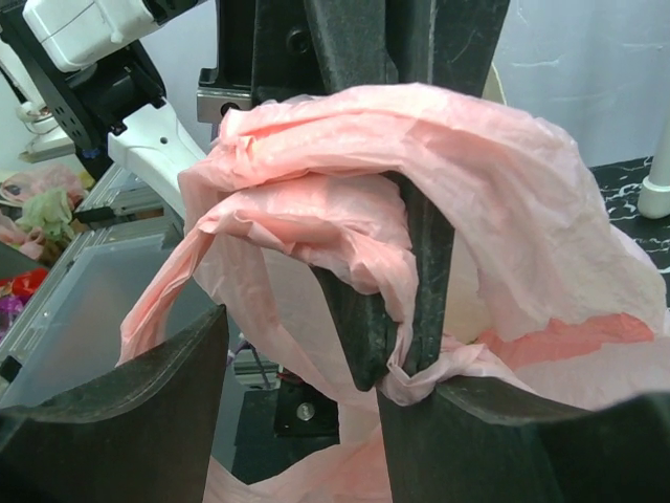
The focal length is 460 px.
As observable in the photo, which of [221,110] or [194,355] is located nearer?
[194,355]

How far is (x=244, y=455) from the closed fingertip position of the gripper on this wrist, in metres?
0.365

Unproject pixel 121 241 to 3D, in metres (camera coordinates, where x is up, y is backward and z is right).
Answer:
(0.019, -0.832, -0.404)

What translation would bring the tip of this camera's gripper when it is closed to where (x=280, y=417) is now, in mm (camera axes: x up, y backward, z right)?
(-155, -326, -46)

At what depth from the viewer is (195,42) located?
60.7cm

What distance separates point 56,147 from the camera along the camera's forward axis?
1139mm

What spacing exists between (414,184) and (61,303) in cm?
81.4

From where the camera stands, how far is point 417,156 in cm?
8.0

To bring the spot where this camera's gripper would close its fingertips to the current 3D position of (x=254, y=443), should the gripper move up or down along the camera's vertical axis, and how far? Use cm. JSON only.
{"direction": "down", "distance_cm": 17.7}

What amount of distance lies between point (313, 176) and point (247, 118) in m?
0.018

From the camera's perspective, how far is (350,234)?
0.079 m

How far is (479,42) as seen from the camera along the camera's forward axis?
0.290ft

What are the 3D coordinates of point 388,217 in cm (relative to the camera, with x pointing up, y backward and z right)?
(0.6, -8.2, 0.9)

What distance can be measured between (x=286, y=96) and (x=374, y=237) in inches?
2.28

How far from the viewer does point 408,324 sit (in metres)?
0.084

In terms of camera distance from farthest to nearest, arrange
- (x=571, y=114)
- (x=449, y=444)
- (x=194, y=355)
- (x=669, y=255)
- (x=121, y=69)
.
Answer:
(x=571, y=114) → (x=669, y=255) → (x=121, y=69) → (x=194, y=355) → (x=449, y=444)

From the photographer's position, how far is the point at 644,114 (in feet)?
2.138

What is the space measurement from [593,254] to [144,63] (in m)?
0.424

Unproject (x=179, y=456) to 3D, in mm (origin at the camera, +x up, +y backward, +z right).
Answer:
(-42, -90, -32)

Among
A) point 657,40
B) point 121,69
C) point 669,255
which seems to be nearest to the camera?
point 121,69

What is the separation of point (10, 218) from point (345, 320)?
2349mm

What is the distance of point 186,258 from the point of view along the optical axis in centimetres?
8.9

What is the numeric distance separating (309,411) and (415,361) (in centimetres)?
40.9

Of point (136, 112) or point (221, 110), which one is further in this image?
point (136, 112)

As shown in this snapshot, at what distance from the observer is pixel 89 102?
1.246 feet

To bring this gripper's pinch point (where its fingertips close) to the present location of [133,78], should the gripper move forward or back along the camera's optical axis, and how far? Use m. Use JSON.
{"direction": "forward", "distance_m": 0.251}

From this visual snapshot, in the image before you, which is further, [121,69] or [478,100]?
[121,69]
